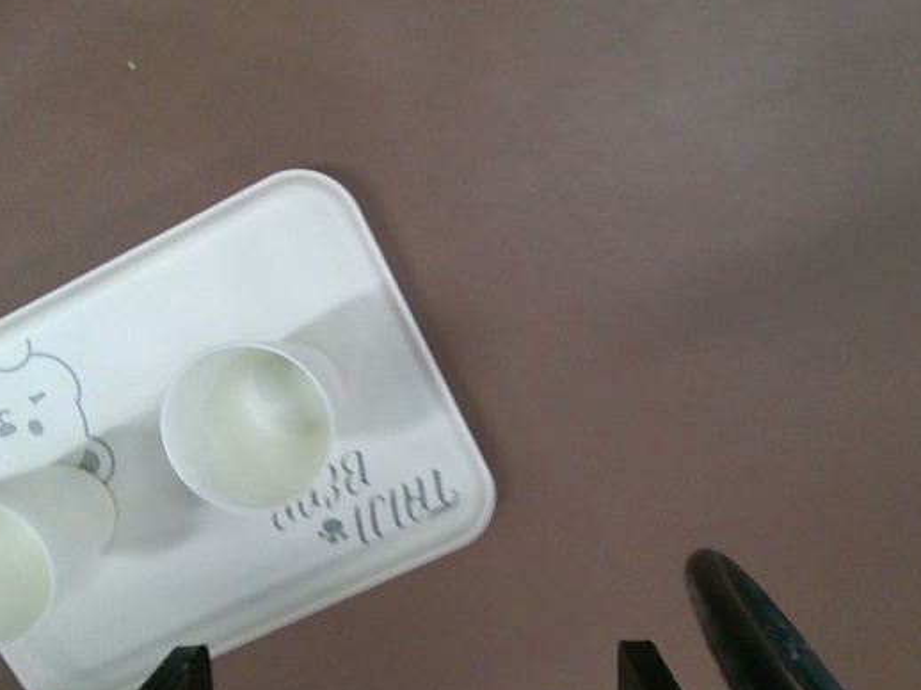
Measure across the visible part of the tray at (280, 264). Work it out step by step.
Actual span: about 22.3 cm
Opposite edges: (86, 275), (265, 632)
Span in the image = sqrt((265 - 86)^2 + (632 - 275)^2) = 399 px
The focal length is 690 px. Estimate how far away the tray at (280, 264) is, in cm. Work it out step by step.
Depth = focal length * actual span / span in the image = 690 * 22.3 / 399 = 38.6 cm
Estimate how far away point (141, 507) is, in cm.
39.1
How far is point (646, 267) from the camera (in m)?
0.362
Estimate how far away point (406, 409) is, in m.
0.378
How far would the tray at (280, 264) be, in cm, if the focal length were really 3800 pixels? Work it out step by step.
Depth = focal length * actual span / span in the image = 3800 * 22.3 / 399 = 212.4 cm
